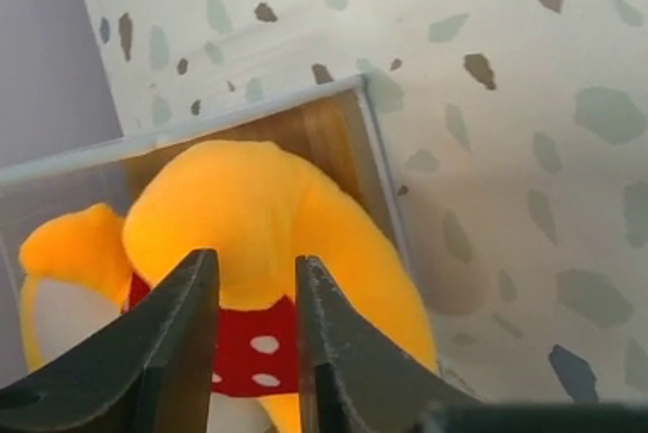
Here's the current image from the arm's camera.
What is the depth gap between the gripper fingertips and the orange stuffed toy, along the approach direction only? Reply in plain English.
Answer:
About 1.1 inches, forward only.
